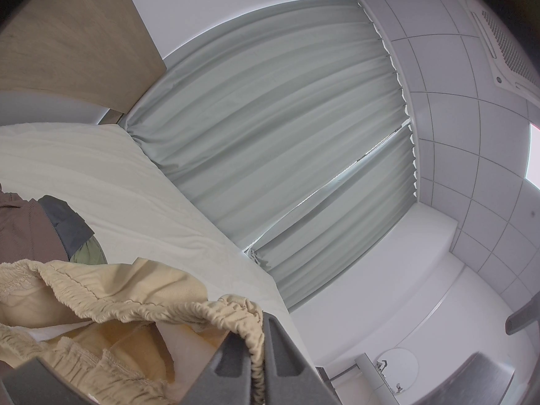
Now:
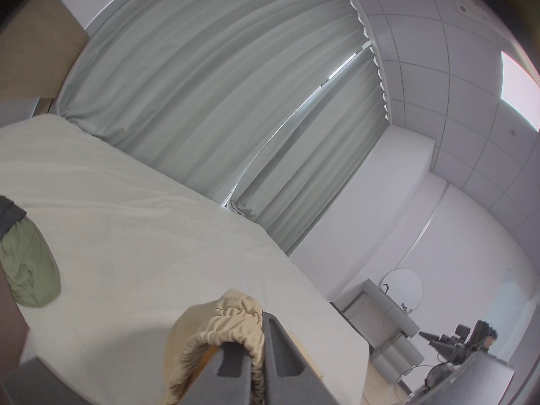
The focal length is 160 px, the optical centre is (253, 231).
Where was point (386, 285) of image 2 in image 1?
[384, 362]
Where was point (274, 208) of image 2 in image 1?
[289, 265]
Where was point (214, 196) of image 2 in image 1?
[238, 241]
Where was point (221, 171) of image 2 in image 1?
[250, 222]
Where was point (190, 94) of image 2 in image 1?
[240, 151]
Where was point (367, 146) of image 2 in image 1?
[391, 221]
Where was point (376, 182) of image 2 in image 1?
[393, 258]
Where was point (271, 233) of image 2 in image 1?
[280, 287]
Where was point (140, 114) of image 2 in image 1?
[195, 156]
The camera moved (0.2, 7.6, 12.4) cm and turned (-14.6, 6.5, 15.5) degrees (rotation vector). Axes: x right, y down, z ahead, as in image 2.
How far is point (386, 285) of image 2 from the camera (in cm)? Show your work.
Match in image 1: (384, 362)
Lens distortion: too large to triangulate
Depth ≈ 178.9 cm
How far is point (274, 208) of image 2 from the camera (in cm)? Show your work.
Match in image 1: (289, 265)
Lens distortion: small
With the camera's turn undone = (289, 265) rotated by (14.6, -6.5, -15.5) degrees = (272, 216)
Parallax in y = 216 - 208 = 8 px, too small to triangulate
Depth ≈ 169.1 cm
